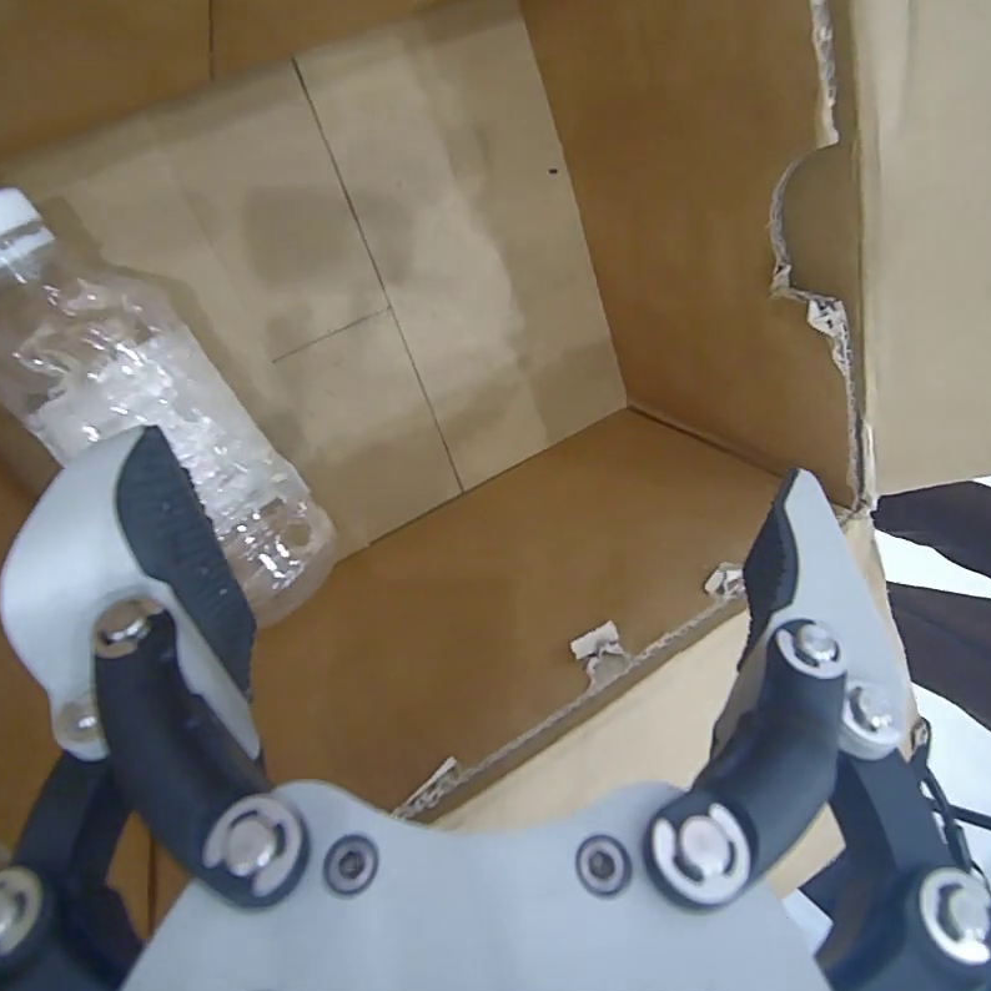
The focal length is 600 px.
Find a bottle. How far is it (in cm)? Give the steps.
Location: (92, 355)
Edge pixels: (68, 461), (195, 341)
Apparent span = √((195 − 68)² + (461 − 341)²) = 175 px
True span ≈ 6.4 cm
Depth = focal length × true span / apparent span = 600 × 6.4 / 175 = 21.9 cm
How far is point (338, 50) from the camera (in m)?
0.24
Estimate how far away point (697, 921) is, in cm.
5.1
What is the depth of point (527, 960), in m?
0.05
